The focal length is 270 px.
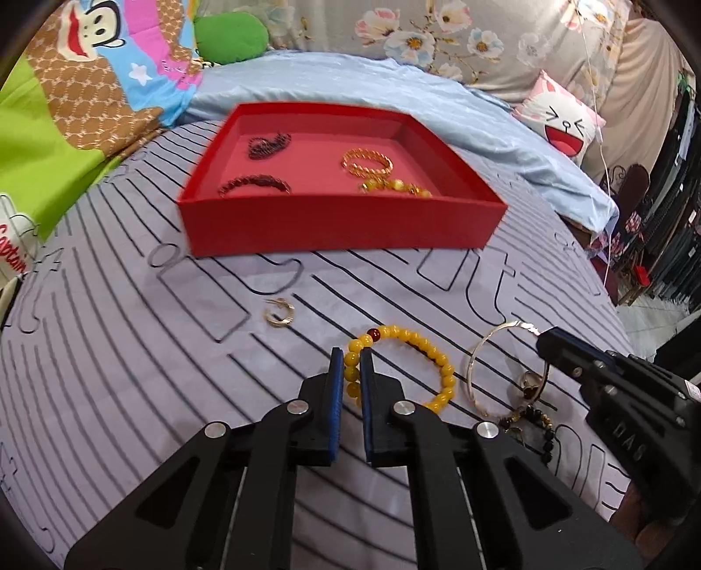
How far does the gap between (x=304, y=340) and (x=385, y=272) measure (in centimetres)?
7.6

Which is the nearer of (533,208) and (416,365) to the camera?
(416,365)

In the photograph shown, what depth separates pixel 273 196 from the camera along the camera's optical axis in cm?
14.4

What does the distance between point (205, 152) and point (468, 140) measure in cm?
47.0

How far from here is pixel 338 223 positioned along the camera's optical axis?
6.74 inches

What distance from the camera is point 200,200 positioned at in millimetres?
133

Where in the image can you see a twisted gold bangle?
[367,161]

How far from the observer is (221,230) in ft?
0.509

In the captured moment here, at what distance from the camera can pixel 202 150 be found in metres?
0.277

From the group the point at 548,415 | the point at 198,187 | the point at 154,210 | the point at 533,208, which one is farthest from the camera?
the point at 533,208

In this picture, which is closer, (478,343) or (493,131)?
(478,343)

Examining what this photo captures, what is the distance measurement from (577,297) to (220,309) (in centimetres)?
32.9

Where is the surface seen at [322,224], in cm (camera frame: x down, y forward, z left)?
(-3.8, 16.9, 1.8)

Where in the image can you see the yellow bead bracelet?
(432, 351)

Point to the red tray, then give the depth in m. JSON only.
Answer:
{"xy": [342, 228], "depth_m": 0.176}

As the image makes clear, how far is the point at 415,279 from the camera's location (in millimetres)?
190

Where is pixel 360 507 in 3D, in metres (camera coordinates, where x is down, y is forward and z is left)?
(0.107, 0.097, -0.005)

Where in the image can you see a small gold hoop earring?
(279,312)

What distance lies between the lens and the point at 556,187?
1.567 ft

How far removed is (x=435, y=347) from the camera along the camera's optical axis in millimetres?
159

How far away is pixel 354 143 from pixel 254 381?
1.027 ft
